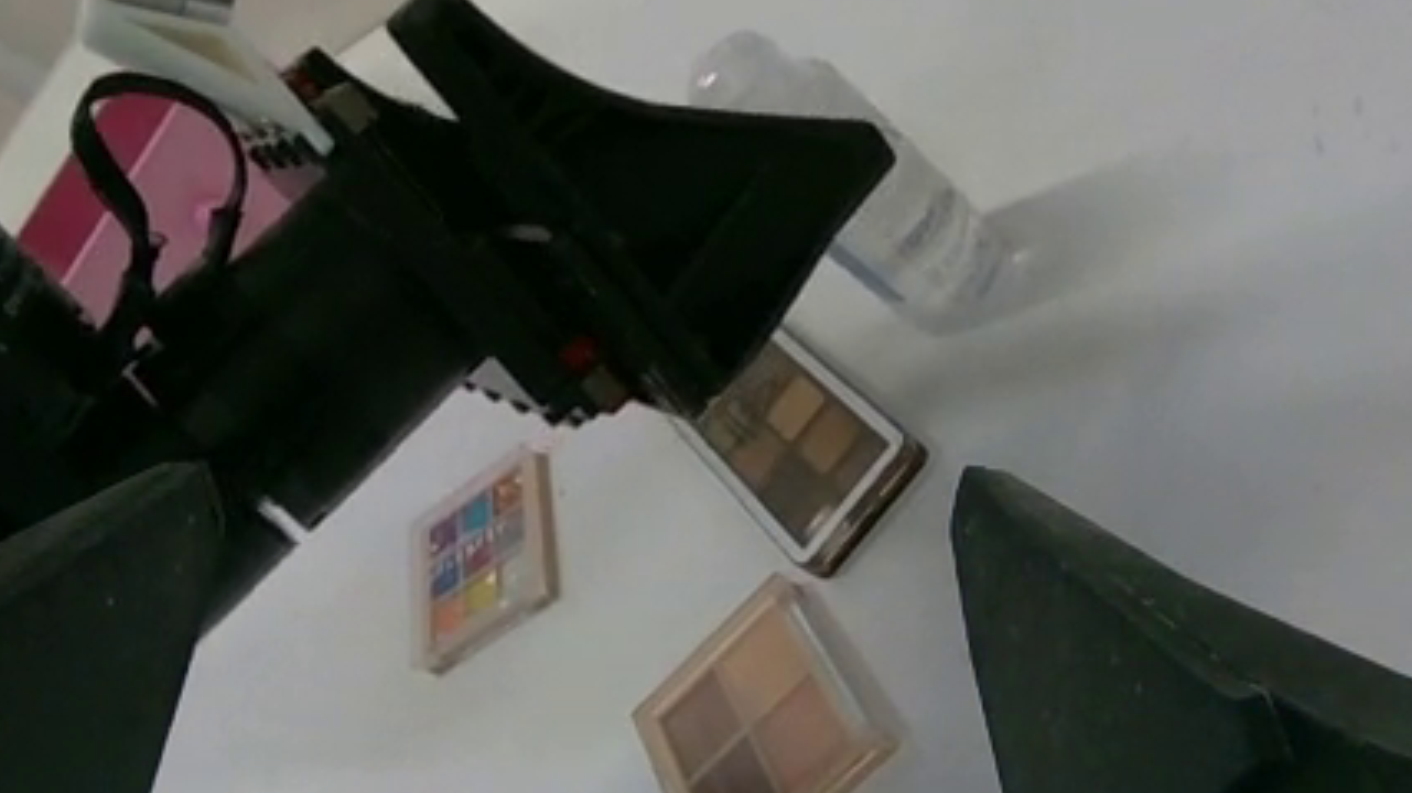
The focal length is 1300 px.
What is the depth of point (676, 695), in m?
0.405
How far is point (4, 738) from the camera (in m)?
0.104
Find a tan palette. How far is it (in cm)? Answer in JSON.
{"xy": [768, 731], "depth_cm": 37.4}
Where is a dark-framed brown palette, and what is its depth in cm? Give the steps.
Pixel: (798, 437)
Endpoints: (754, 505), (857, 398)
Size in pixels = sqrt((857 - 754)^2 + (505 - 398)^2) = 149 px
Actual size ≈ 4.8 cm
Depth = focal length * actual size / size in pixels = 1300 * 4.8 / 149 = 41.9 cm
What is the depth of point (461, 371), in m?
0.288
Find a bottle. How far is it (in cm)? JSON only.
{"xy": [914, 226], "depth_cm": 37.2}
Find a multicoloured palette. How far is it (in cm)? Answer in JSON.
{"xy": [487, 556], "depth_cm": 51.1}
